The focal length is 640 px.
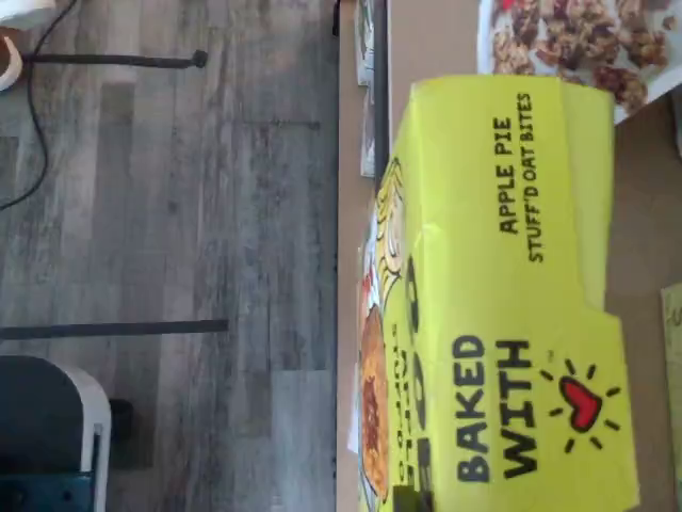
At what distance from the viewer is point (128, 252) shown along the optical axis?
104.5cm

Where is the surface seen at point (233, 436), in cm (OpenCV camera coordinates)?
(-17.8, 25.8, 98.5)

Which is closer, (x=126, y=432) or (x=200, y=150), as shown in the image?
(x=126, y=432)

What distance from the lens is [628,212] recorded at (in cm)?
32.4

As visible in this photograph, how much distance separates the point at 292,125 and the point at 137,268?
0.356 metres

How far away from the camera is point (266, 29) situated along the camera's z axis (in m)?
1.161

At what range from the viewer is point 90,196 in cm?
106.4

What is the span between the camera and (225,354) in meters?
1.015

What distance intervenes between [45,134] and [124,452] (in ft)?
1.779

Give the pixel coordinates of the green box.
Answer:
(513, 289)

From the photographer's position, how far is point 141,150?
1089 millimetres

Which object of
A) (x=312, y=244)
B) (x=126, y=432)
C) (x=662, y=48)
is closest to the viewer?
(x=662, y=48)

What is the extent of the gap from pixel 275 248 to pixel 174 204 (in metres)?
0.183

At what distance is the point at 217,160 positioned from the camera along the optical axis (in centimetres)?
109.4

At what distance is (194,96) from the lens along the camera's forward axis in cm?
112.0

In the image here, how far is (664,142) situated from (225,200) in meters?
0.833

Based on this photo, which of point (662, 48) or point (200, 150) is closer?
point (662, 48)

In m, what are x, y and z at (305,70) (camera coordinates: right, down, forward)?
(-0.080, -0.349, 1.146)
